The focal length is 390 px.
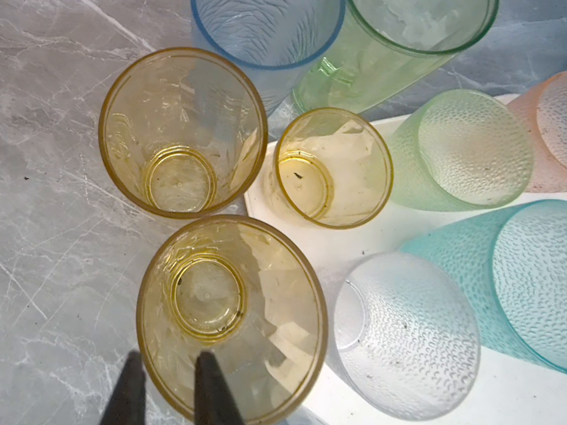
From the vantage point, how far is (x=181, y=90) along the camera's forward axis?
213mm

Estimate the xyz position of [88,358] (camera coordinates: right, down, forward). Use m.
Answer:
(-0.146, 0.103, 0.284)

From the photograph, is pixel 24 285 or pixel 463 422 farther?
pixel 463 422

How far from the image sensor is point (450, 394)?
24.2 cm

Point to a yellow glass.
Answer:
[230,318]

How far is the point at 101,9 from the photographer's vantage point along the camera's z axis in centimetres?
31.7

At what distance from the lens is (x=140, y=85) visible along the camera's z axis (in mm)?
191

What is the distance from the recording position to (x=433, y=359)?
0.797 feet

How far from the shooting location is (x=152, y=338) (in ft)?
0.567

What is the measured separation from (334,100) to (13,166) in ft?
0.859

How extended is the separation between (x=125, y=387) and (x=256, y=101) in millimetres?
143

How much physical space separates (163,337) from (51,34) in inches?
11.08

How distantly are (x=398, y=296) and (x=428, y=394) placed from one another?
4.4 centimetres

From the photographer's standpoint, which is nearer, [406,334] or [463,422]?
[406,334]

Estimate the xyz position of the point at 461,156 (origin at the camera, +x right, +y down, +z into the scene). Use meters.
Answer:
(0.106, -0.036, 0.286)

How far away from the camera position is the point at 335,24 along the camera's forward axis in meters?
0.212

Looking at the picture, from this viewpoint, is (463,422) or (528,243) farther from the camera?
(463,422)

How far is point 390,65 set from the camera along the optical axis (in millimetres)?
235
